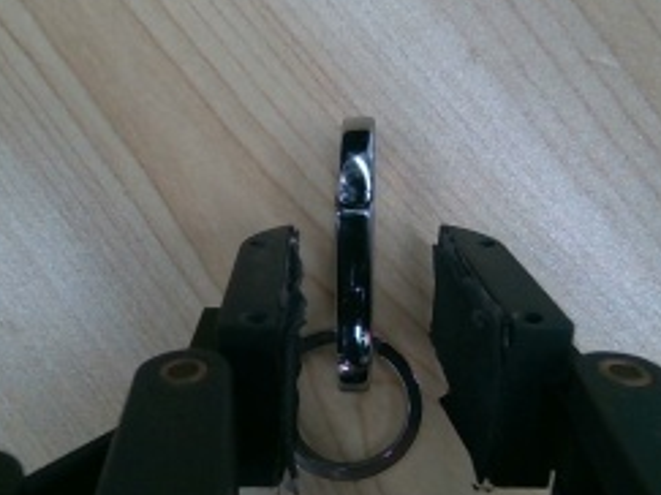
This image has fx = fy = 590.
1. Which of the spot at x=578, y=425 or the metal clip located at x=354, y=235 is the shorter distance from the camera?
The closer one is the spot at x=578, y=425.
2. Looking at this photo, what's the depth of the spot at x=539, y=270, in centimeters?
That's 11.6 cm.
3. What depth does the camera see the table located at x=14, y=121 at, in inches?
Roughly 4.7 in from the viewpoint.
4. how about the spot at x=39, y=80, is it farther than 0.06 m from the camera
yes
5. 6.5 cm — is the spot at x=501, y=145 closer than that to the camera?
no
